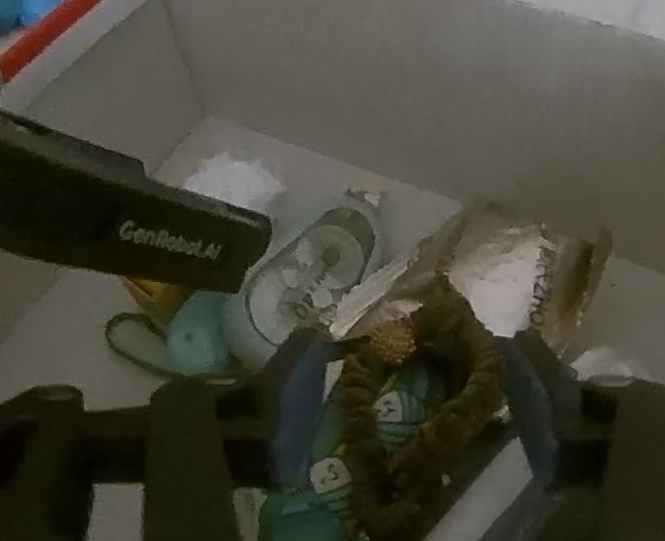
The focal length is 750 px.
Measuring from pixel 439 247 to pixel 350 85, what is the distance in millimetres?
81

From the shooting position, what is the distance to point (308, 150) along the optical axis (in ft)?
1.175

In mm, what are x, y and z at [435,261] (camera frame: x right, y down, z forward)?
(36, -3, 267)

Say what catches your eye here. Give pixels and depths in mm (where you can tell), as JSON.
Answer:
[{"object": "brown fuzzy wreath", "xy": [426, 424]}, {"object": "silver packet", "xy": [517, 282], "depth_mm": 244}, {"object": "cardboard box", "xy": [436, 69], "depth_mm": 271}]

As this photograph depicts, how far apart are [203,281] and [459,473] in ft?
0.282

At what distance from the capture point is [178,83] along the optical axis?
0.363 m

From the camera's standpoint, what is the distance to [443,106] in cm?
28.3

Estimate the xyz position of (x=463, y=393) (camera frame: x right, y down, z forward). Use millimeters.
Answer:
(35, 34, 201)

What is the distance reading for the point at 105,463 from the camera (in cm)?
8.9

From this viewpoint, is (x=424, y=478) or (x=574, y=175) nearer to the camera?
(x=424, y=478)

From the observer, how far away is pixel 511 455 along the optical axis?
198 mm

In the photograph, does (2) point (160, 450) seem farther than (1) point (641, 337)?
No

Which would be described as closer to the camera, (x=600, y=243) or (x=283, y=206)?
(x=600, y=243)

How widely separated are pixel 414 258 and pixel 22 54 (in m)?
0.176

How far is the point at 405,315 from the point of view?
0.249 meters

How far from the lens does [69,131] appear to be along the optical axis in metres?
0.312

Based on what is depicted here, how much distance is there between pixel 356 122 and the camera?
1.054 ft

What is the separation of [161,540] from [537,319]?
191mm
